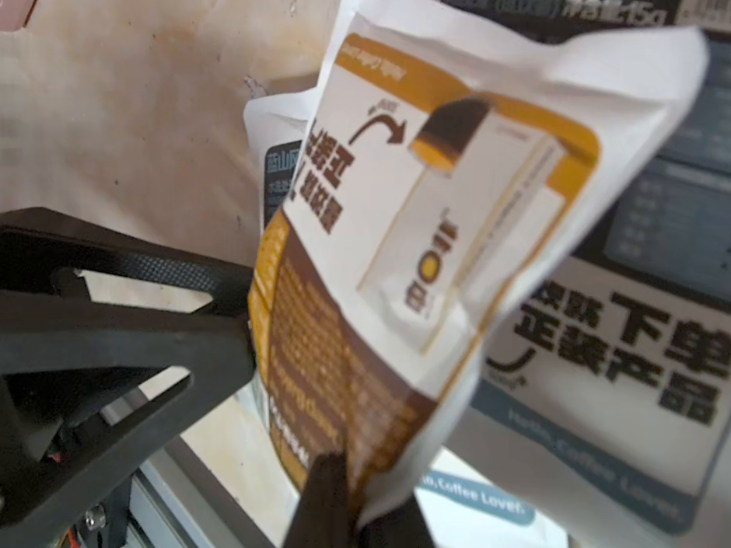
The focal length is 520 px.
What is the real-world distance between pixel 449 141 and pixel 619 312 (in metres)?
0.046

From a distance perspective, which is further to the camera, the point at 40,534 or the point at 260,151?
the point at 260,151

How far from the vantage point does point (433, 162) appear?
0.091m

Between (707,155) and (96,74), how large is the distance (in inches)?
11.00

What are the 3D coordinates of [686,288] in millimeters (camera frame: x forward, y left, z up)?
(97, -57, -2)

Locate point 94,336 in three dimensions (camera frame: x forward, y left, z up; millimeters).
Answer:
(122, 63, -13)

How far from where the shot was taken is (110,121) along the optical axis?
0.262 m

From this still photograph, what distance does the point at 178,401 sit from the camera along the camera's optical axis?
0.138 metres

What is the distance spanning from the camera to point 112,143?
26.3 cm

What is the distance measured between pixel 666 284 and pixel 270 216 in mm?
111

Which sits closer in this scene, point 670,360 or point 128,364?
point 670,360

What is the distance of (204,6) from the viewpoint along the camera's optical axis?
0.649 ft

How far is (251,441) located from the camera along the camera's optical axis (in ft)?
0.719

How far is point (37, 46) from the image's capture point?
0.310 meters

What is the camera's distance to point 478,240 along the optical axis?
0.269ft

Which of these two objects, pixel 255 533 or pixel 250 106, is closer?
pixel 250 106

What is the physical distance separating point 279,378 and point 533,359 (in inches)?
2.09

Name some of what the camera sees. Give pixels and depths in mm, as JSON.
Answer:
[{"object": "brown-orange pouch", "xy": [446, 221], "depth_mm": 86}]
